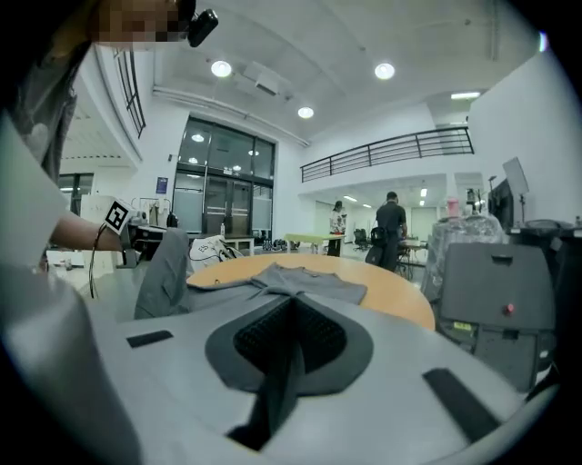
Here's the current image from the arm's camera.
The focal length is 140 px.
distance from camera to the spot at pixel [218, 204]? 4204 mm.
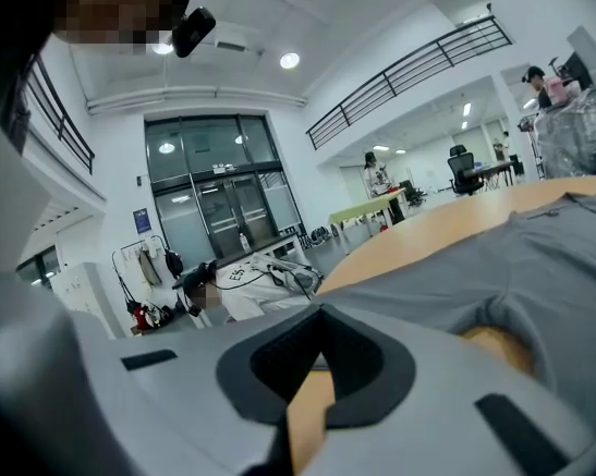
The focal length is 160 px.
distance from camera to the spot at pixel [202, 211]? 3637 mm.
